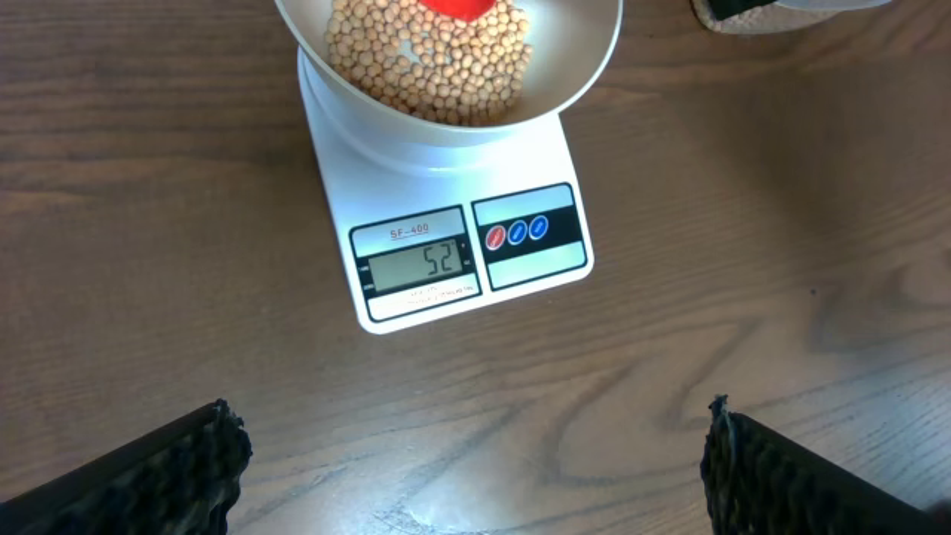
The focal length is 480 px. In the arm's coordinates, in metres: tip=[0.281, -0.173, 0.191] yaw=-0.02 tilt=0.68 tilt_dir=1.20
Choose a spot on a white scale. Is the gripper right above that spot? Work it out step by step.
White scale: at (461, 222)
Going straight down, the gripper lands at: (386, 381)
Offset right in the image ~ 0.037 m
Offset up in the image ~ 0.093 m
Image right, in the arm's axes = (cos(yaw), sin(yaw)) = (cos(-0.02), sin(-0.02)) = (1.000, -0.020)
Image up, in the arm's axes = (-sin(yaw), cos(yaw)) = (0.020, 1.000)
Move = offset right * image right + offset up * image up = 0.037 * (1.000, -0.020) + 0.093 * (0.020, 1.000) = (0.039, 0.092) m
Goal = tip + move = (0.281, -0.173) + (0.039, 0.092) = (0.320, -0.081) m
Distance to move = sqrt(0.039**2 + 0.092**2) = 0.100 m
Lined up (within 0.02 m)? 0.100 >= 0.02, so no
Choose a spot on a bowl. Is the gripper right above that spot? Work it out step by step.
Bowl: at (575, 24)
Going straight down, the gripper lands at: (386, 381)
Offset right in the image ~ 0.084 m
Offset up in the image ~ 0.189 m
Image right, in the arm's axes = (cos(yaw), sin(yaw)) = (cos(-0.02), sin(-0.02)) = (1.000, -0.020)
Image up, in the arm's axes = (-sin(yaw), cos(yaw)) = (0.020, 1.000)
Move = offset right * image right + offset up * image up = 0.084 * (1.000, -0.020) + 0.189 * (0.020, 1.000) = (0.088, 0.187) m
Goal = tip + move = (0.281, -0.173) + (0.088, 0.187) = (0.369, 0.014) m
Distance to move = sqrt(0.088**2 + 0.187**2) = 0.207 m
Lined up (within 0.02 m)? 0.207 >= 0.02, so no
